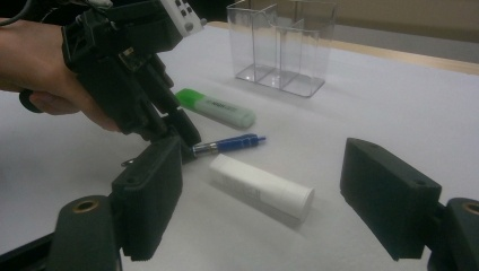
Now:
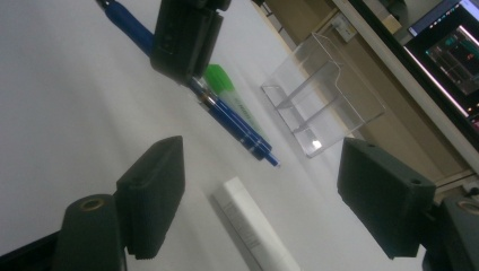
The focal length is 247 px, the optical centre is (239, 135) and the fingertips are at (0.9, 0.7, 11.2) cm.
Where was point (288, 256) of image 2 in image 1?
[291, 185]
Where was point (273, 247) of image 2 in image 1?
[273, 186]
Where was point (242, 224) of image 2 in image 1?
[241, 185]
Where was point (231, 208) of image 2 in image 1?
[225, 179]
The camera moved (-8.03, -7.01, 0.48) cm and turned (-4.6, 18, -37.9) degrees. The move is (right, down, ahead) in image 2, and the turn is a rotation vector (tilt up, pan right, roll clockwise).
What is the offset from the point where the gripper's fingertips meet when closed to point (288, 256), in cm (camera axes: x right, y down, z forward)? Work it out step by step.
Match in image 1: (291, 185)
Lens distortion: small
Corrected for the turn = (291, 185) rotated by (4.6, -18, 37.9) degrees = (183, 162)
Shift in x = 183 - 288 = -105 px
Pixels from centre = 183 - 239 = -56 px
Depth = (focal length * move right - pixels from centre * move ahead) / shift = (247 * (-8.03) - (-56) * 0.48) / (-105) = (-1983.41 - (-26.88)) / (-105) = -1956.53 / (-105) = 18.6 cm
Right of the camera ≈ 3.8 cm
Down from the camera ≈ 9.3 cm
Offset = (right, down, depth) - fingertips = (3.8, 9.3, 18.6) - (0.9, 0.7, 11.2) = (2.9, 8.6, 7.4) cm
If I closed now, would that point be between the fingertips? no
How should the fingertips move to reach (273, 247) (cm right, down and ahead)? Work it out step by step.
Match in image 1: (273, 186)
Lens distortion: small
Corrected for the turn = (273, 186) rotated by (4.6, -18, 37.9) degrees = (168, 153)
Shift in x = 168 - 273 = -105 px
Pixels from centre = 168 - 239 = -71 px
Depth = (focal length * move right - pixels from centre * move ahead) / shift = (247 * (-8.03) - (-71) * 0.48) / (-105) = (-1983.41 - (-34.08)) / (-105) = -1949.33 / (-105) = 18.6 cm
Right of the camera ≈ 2.6 cm
Down from the camera ≈ 8.6 cm
Offset = (right, down, depth) - fingertips = (2.6, 8.6, 18.6) - (0.9, 0.7, 11.2) = (1.7, 7.9, 7.4) cm
If I closed now, would that point be between the fingertips? no
